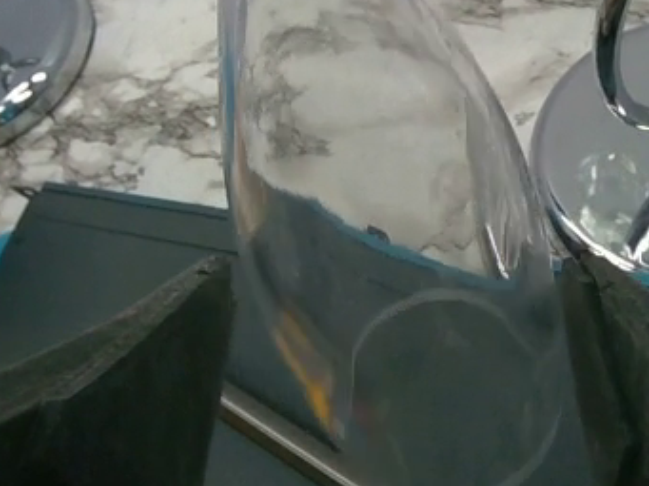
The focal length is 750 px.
pixel (461, 23) depth value - 0.406 meters
additional distance pixel (35, 288) beyond pixel (617, 384) - 0.269 meters
pixel (96, 258) distance to camera - 0.378 meters
sensor-to-pixel (31, 143) distance - 0.504 meters
pixel (568, 164) range from camera - 0.326 meters
measured distance pixel (96, 258) to pixel (617, 384) - 0.305 meters
line length pixel (31, 143) to pixel (35, 288) - 0.154 meters
3D distance between pixel (461, 23) and pixel (568, 164) - 0.123 meters
